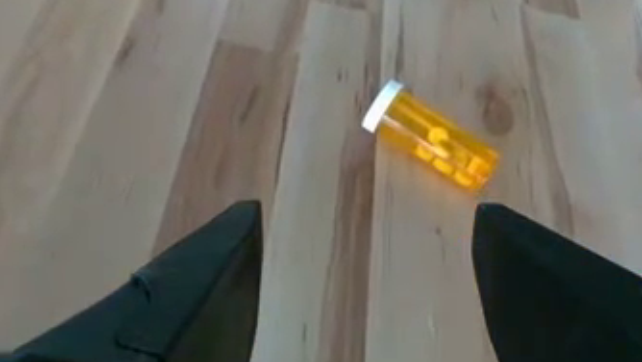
### Say which is more distant from the camera: pixel x=423, y=47 or the fallen orange bottle at x=435, y=143.
Pixel x=423, y=47 is further.

### Check: pixel x=508, y=233 nearer than 0.04 meters to camera? Yes or no?
No.

### Is pixel x=460, y=280 nearer the camera than pixel x=212, y=257 is? Yes or no?
No.

### the depth at pixel x=617, y=274? Report lengths in meters.
I'd say 0.078 meters.

